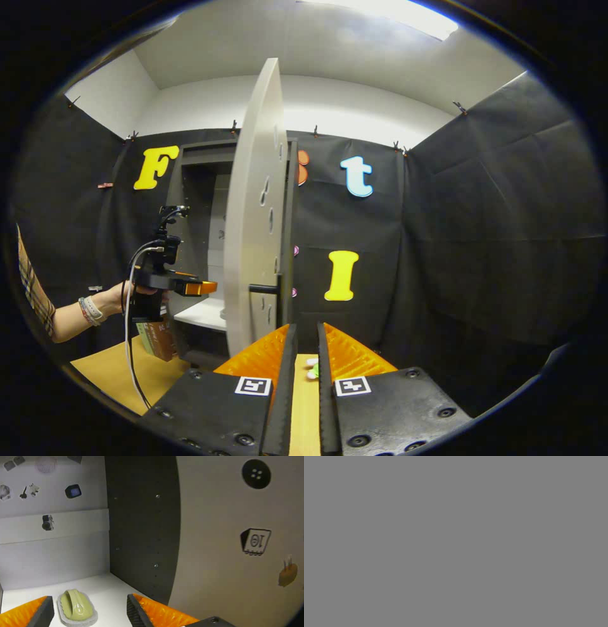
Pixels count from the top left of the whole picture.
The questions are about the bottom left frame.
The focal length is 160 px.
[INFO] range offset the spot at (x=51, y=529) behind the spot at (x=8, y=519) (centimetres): 8.8
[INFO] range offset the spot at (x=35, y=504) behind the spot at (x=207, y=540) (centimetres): 7.5
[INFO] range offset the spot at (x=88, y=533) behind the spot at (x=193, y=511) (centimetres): 18.7
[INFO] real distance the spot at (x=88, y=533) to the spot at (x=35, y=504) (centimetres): 17.8
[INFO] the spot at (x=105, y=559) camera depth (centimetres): 50.4
